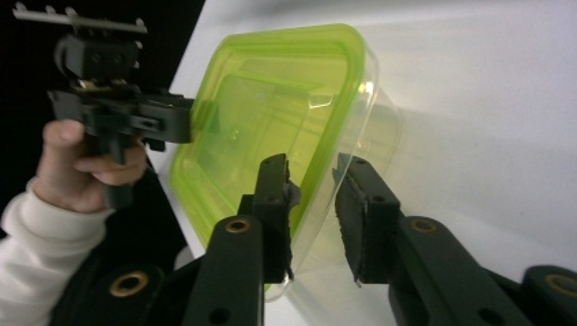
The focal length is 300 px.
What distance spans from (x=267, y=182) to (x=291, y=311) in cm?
10.5

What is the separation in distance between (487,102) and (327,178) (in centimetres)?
7.2

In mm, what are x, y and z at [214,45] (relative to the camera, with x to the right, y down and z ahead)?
(-92, -146, 368)

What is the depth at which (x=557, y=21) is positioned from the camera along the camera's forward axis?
10.0 cm

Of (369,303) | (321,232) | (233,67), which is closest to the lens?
(369,303)

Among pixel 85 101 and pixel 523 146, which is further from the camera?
pixel 85 101

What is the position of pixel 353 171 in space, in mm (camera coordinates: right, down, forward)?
(20, 3, 89)

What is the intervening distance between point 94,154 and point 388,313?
10.20 inches

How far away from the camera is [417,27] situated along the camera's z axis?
143 millimetres

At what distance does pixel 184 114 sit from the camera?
0.640 ft

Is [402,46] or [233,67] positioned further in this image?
[233,67]

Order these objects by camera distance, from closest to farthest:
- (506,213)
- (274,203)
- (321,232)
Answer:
1. (274,203)
2. (506,213)
3. (321,232)

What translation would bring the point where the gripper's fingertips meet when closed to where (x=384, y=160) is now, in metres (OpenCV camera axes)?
(0.036, -0.007, 0.024)

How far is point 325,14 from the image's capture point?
0.203 meters

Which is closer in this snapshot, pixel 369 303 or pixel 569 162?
pixel 569 162

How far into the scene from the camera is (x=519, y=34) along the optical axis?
4.23 inches

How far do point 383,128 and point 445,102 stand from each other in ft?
0.090

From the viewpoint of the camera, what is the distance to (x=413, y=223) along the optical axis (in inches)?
2.76

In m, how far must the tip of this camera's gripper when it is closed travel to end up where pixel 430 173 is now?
0.050

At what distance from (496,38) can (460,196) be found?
63mm

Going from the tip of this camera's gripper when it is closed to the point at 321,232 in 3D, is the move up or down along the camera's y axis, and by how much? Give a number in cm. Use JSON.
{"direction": "down", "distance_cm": 3.0}

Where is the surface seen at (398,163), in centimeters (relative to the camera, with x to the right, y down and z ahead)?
(4.9, 0.0, 13.2)

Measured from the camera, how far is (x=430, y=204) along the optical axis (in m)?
0.117

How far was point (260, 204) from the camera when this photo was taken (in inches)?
2.93

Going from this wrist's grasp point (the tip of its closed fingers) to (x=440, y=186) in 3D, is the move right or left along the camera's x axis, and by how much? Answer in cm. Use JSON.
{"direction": "right", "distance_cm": 5.1}

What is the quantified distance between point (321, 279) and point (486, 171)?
0.089 m

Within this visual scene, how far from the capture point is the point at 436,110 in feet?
0.410
